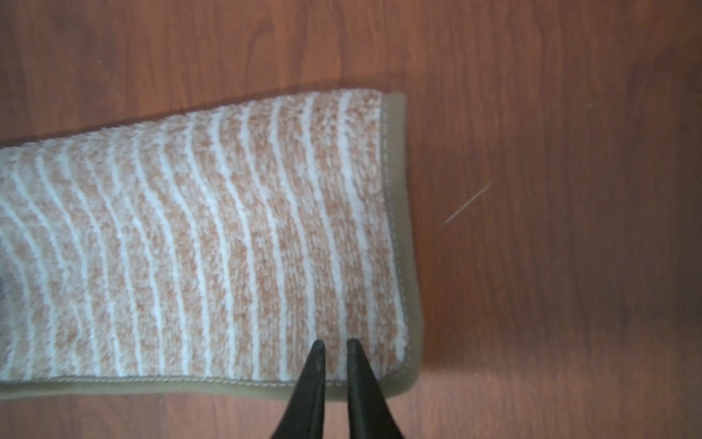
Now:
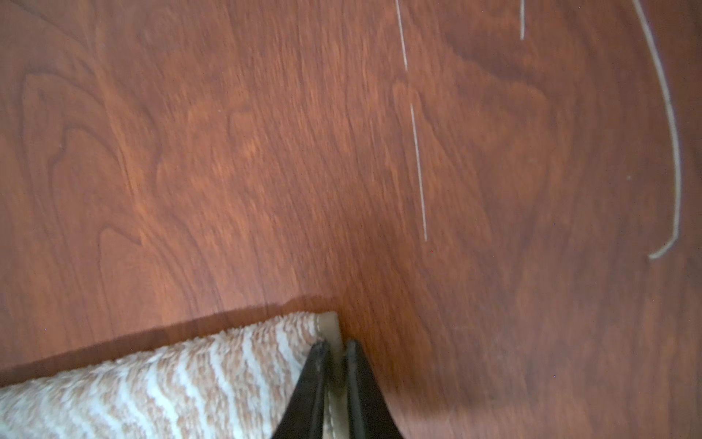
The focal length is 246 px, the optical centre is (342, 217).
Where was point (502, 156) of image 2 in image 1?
out of view
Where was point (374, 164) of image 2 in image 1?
out of view
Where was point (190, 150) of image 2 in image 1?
out of view
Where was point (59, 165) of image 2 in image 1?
out of view
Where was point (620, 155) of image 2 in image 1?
out of view
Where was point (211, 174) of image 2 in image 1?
out of view
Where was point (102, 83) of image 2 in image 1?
out of view
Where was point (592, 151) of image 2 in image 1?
out of view
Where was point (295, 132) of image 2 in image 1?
out of view
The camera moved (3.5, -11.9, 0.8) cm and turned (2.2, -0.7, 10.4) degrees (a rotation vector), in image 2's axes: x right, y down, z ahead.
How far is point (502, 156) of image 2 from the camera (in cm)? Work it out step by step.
Same point in image 1: out of view, so can't triangulate
Estimated depth: about 8.7 cm
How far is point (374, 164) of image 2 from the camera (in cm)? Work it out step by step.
Same point in image 1: out of view, so can't triangulate
Estimated depth: about 9.3 cm
